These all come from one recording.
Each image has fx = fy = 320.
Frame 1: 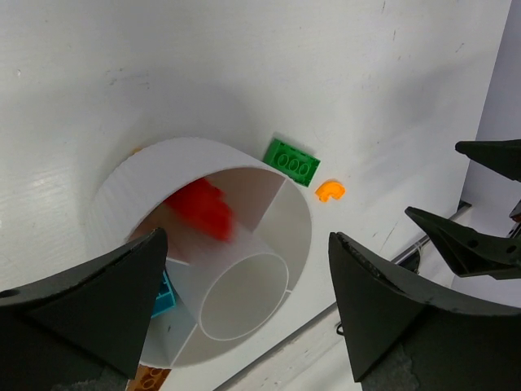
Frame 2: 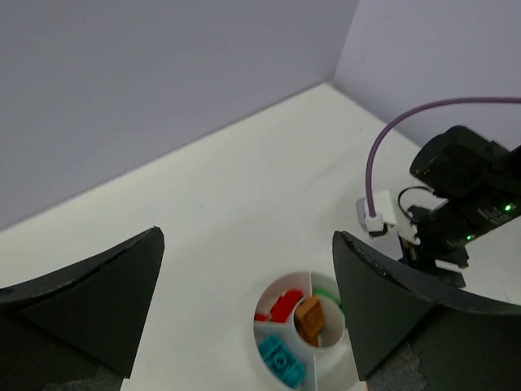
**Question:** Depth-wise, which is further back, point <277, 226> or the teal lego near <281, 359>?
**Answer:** point <277, 226>

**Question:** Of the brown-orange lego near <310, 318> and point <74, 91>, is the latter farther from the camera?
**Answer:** yes

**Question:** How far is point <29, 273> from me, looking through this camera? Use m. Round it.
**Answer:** 0.47 m

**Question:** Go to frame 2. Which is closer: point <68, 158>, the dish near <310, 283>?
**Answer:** the dish near <310, 283>

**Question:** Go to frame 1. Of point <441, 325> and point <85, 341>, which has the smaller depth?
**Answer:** point <441, 325>

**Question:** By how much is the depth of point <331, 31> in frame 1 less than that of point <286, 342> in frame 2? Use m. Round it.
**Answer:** 0.09 m

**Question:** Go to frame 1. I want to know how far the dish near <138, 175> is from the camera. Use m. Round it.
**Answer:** 0.19 m

